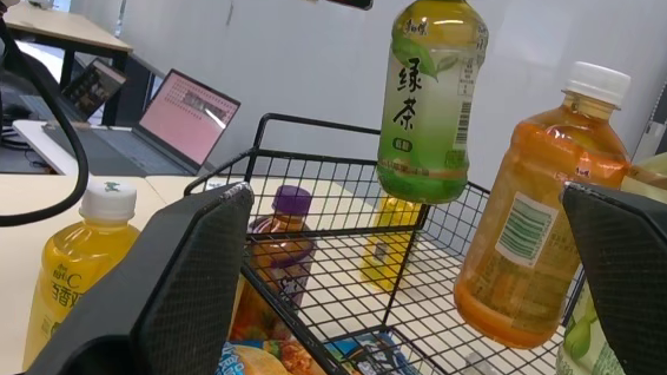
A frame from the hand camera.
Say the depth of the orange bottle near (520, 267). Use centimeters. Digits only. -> 23.5
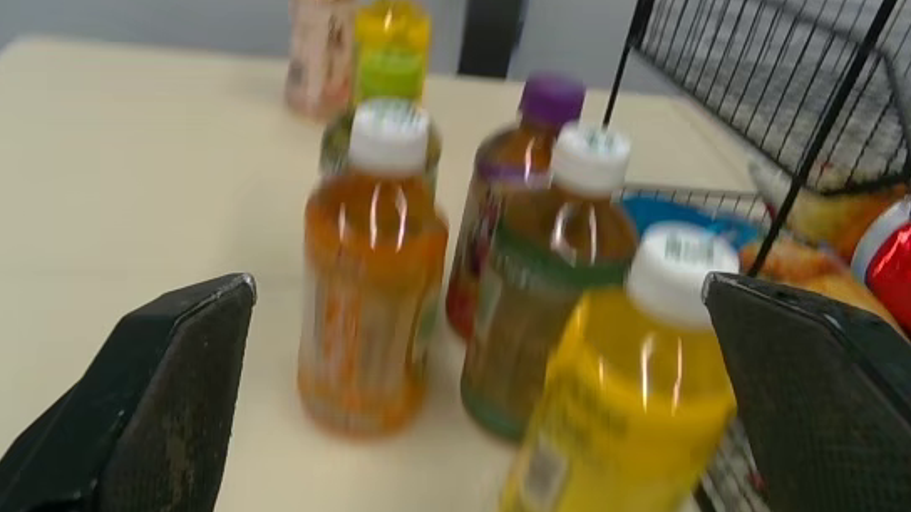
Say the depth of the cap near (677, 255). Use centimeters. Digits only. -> 20.1
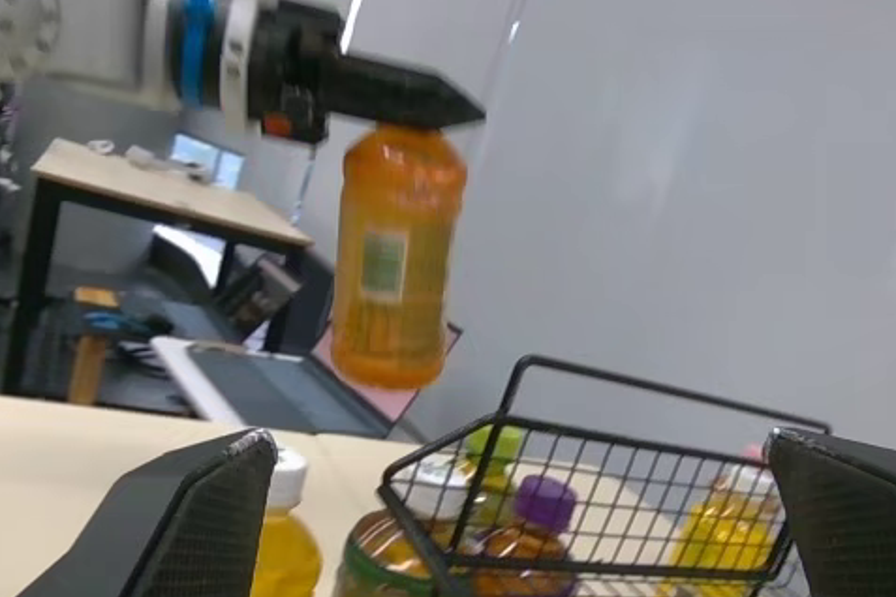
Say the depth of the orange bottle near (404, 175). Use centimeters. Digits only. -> 30.8
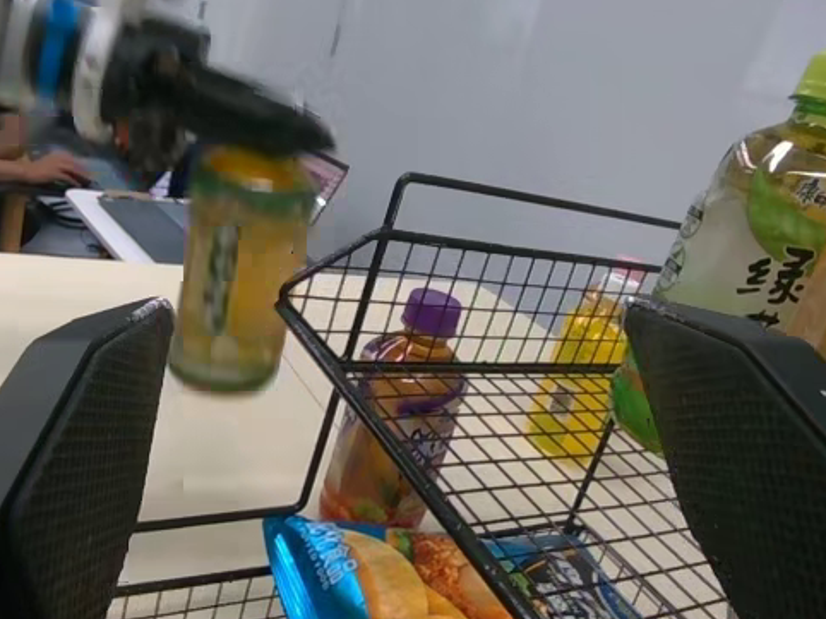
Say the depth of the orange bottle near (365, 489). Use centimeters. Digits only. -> 36.3
